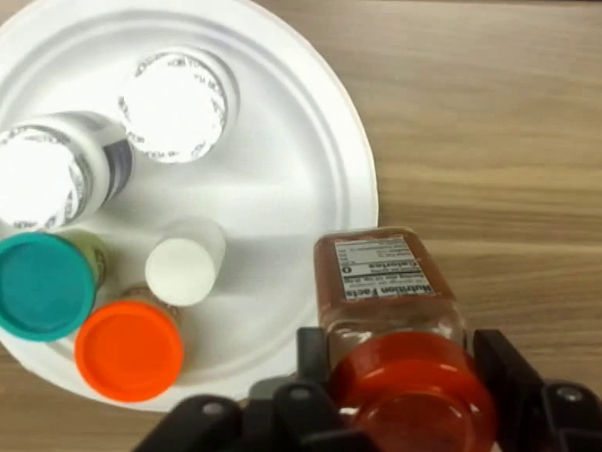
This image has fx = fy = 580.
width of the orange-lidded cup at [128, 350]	5 cm
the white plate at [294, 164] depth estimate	30 cm
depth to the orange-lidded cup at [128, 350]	28 cm
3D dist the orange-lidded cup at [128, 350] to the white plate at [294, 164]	13 cm
